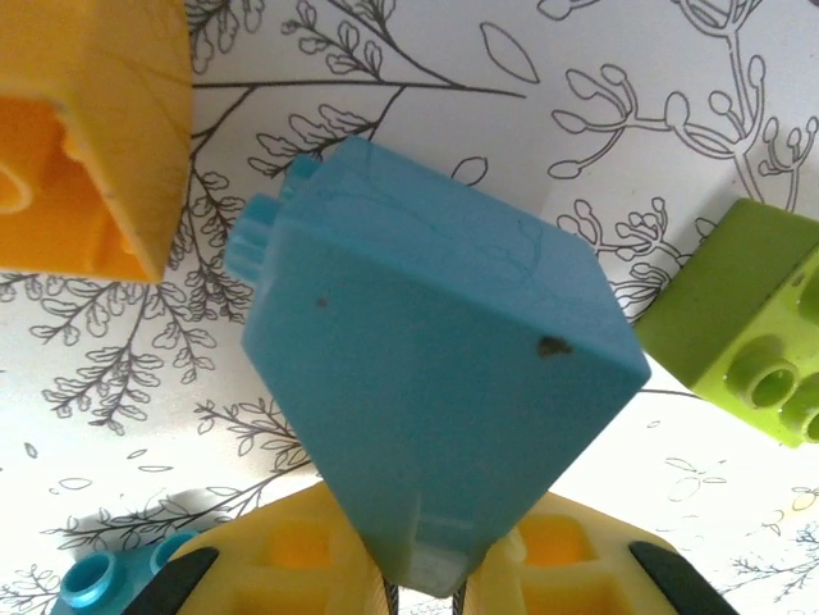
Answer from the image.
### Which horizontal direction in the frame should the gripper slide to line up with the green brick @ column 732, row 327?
right

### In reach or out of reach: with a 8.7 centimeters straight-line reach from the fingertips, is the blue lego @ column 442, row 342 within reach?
yes

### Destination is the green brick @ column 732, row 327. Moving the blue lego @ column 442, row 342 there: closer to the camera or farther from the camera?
farther

